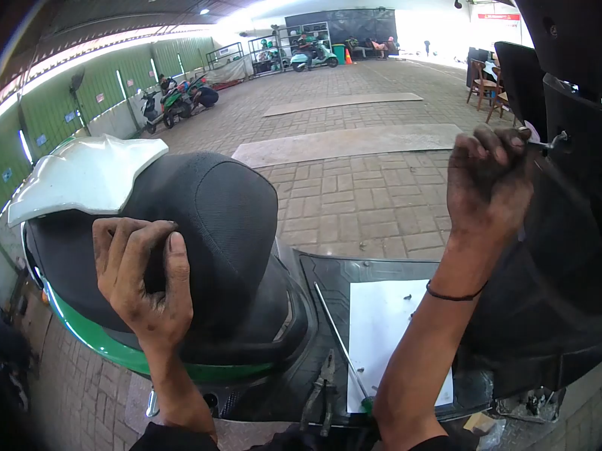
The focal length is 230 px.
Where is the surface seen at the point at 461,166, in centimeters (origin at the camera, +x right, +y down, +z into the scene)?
(15.0, -5.6, 17.4)

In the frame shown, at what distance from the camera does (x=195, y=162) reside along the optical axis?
230mm

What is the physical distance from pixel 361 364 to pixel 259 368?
192 millimetres

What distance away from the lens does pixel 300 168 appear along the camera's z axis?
1.80 m

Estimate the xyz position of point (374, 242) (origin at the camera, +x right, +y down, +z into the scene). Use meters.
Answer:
(0.363, 0.086, 1.113)

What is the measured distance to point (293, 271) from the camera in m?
0.56

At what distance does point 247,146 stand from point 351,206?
1523 mm

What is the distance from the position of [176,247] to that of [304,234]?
1.10 meters

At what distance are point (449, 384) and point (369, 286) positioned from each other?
0.29 metres

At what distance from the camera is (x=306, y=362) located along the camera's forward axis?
39.8 centimetres

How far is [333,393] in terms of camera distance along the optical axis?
0.34 metres

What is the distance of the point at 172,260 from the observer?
160 mm

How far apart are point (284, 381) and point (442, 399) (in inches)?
12.03

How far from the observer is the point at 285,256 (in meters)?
0.59

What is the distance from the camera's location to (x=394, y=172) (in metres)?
1.50

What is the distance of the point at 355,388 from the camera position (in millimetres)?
345

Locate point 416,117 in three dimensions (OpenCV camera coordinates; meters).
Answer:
(1.322, -1.281, 2.246)

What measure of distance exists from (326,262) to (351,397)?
335 millimetres
